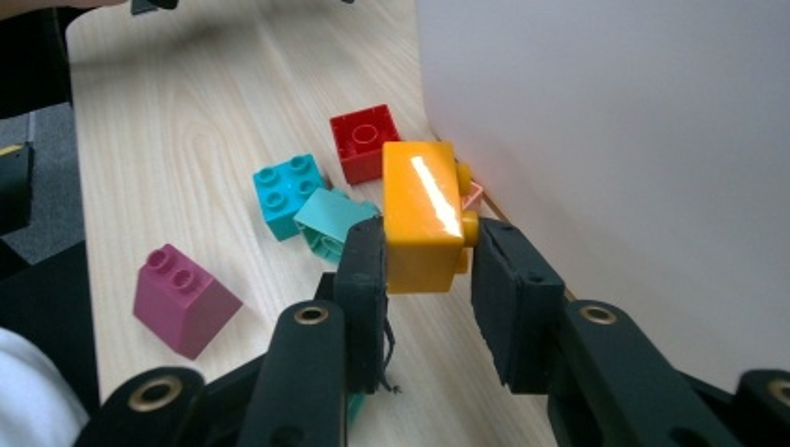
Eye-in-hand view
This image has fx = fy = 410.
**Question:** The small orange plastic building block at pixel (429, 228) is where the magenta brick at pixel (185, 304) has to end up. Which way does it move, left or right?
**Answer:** Right.

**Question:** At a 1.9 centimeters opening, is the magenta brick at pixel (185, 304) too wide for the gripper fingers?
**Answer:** Yes.

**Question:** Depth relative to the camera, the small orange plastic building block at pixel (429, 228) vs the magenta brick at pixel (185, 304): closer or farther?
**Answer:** Closer.

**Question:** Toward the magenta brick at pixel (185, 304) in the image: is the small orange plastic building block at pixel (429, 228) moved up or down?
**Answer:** Down.

